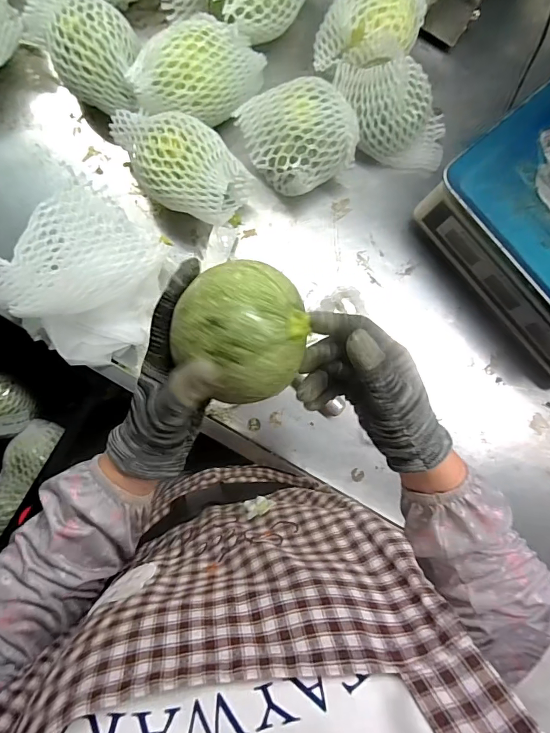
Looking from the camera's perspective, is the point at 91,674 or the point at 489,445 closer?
the point at 91,674

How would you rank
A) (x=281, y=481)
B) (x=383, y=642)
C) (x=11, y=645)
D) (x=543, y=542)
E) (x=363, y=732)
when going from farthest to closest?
1. (x=543, y=542)
2. (x=281, y=481)
3. (x=11, y=645)
4. (x=383, y=642)
5. (x=363, y=732)

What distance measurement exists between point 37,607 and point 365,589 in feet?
0.75

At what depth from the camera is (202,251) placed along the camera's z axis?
1.763ft

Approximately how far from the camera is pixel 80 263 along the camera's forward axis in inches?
17.02

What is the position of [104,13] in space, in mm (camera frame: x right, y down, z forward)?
(-196, -406, 474)

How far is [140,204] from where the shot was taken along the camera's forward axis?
0.55 m

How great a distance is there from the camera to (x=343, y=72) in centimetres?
52.4

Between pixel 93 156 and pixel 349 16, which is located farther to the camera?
pixel 93 156

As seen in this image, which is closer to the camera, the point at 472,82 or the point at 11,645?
the point at 11,645

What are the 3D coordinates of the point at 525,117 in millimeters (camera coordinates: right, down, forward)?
(288, -287, 475)

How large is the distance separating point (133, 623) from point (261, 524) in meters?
0.12

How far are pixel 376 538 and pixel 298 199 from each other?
45.7 centimetres

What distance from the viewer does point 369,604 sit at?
0.687ft

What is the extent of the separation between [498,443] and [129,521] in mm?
482

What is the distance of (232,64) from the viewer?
1.626 feet

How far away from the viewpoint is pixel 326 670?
0.18 meters

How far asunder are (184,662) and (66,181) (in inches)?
22.73

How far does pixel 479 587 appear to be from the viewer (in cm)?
32.6

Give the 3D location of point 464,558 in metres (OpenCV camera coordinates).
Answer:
(0.149, 0.151, 0.325)

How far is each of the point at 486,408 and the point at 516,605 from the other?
29.4cm

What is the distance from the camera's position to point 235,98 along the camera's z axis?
521 millimetres

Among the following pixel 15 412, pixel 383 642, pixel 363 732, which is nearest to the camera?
pixel 363 732
